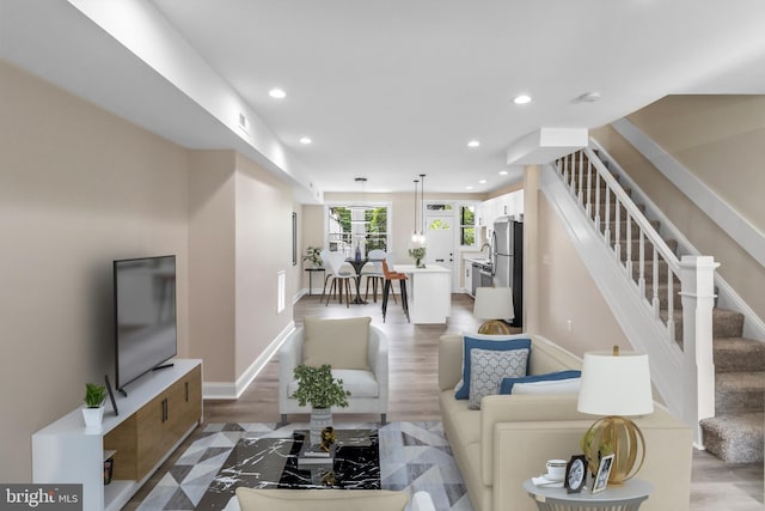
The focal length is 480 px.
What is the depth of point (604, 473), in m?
1.772
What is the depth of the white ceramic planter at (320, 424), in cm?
256.8
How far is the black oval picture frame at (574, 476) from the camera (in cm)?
177.3
